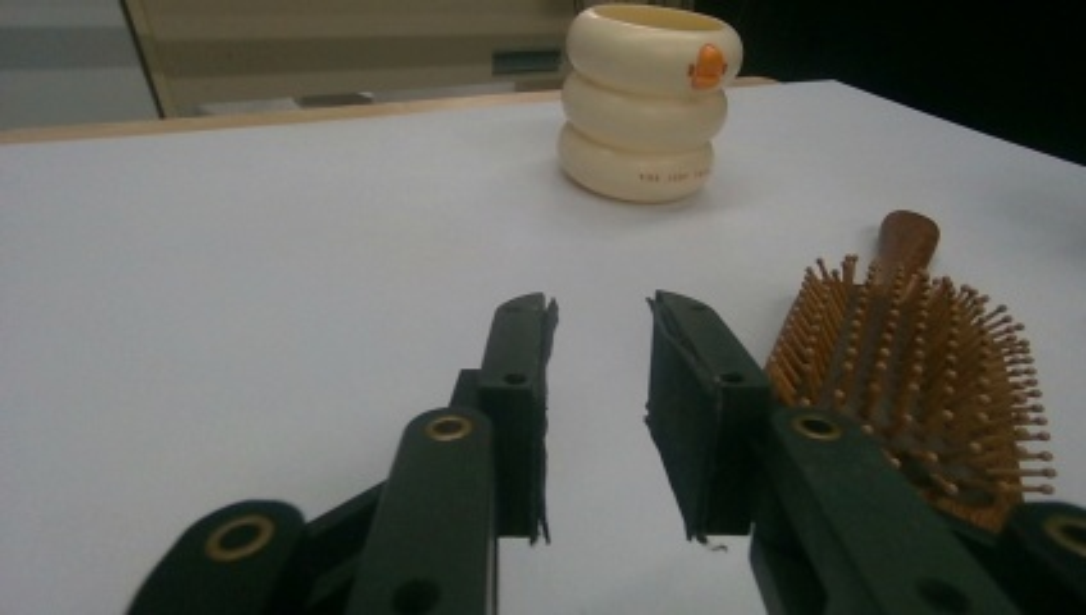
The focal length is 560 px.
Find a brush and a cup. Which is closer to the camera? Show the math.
Brush: at (900, 352), depth ~ 20.1 cm
Cup: at (654, 57), depth ~ 29.3 cm
Depths: 20.1 < 29.3
Closer: brush
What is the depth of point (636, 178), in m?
0.333
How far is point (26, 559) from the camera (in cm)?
14.7
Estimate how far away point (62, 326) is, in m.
0.219
